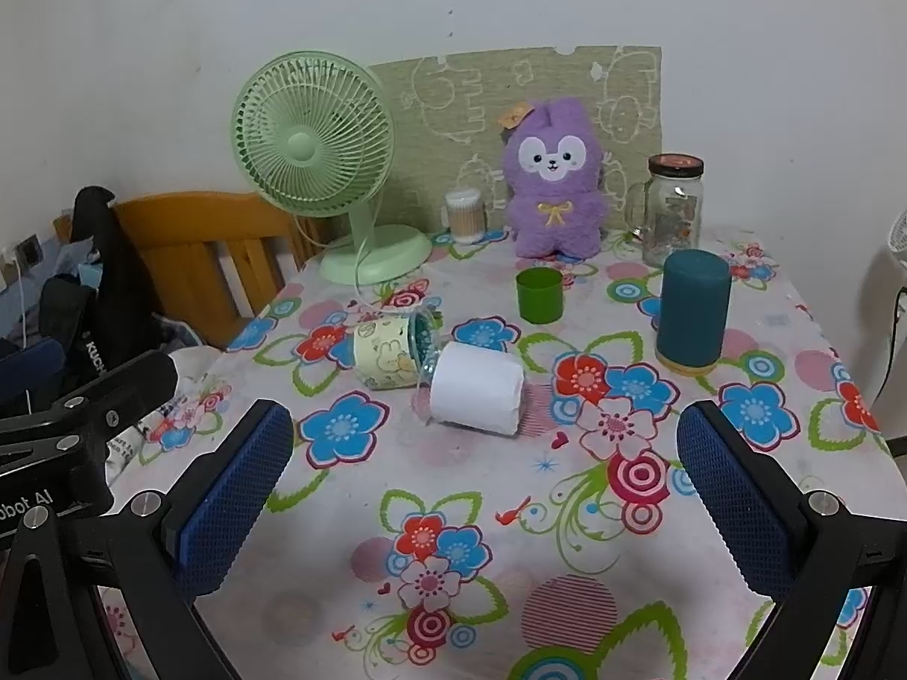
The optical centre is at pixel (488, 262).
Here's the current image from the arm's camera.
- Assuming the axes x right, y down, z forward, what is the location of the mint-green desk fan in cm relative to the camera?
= [-19.8, -14.2, 49.6]
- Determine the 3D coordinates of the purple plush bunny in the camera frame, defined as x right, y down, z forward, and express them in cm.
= [8.9, -12.0, 59.0]
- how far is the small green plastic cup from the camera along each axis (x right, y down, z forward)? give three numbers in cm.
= [5.6, 2.3, 48.1]
